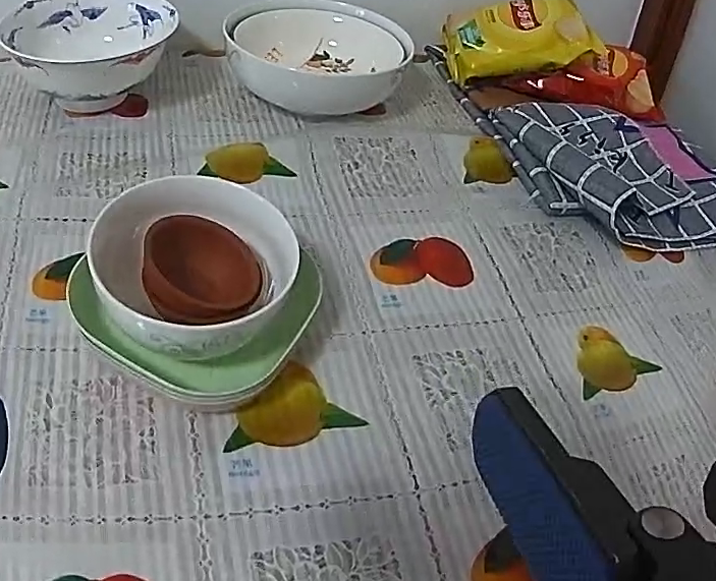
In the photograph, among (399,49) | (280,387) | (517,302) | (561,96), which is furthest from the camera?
(561,96)

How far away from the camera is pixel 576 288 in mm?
504

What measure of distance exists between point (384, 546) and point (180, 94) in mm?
476

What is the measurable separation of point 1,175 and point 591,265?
513mm

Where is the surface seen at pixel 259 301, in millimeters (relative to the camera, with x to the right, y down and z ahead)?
(-57, 7, 361)

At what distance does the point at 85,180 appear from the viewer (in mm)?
477

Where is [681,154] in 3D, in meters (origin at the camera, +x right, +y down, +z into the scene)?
(0.368, -0.138, 0.622)

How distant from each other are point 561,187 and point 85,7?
52.0 cm

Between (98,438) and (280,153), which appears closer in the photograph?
(98,438)

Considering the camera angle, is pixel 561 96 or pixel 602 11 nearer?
pixel 561 96

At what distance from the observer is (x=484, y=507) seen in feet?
1.159

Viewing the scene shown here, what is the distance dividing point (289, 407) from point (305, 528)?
80 mm

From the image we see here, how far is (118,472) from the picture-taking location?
0.319m

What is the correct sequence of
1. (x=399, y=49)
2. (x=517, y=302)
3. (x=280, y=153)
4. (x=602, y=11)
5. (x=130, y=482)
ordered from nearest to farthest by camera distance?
(x=130, y=482)
(x=517, y=302)
(x=280, y=153)
(x=399, y=49)
(x=602, y=11)

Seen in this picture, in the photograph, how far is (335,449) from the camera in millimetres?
362

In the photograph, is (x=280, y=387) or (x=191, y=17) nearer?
(x=280, y=387)

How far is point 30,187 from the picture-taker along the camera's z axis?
456 millimetres

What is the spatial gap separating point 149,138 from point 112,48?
15.1 centimetres

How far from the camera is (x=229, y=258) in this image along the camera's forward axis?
37.3 cm

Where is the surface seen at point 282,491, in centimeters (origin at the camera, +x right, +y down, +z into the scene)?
(-3.9, 11.3, 33.5)

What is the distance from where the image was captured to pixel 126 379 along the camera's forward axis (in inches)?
14.35

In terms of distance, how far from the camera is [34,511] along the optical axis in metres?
0.290

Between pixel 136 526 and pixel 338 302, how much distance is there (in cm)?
20.9
